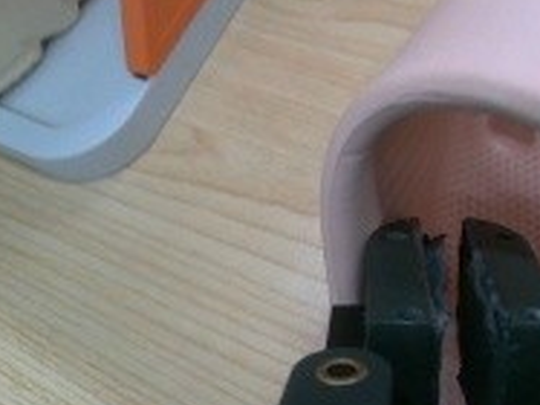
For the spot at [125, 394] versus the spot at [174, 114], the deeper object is the spot at [174, 114].
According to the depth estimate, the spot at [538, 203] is 0.12 m from the camera.
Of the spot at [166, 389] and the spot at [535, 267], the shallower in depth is the spot at [535, 267].
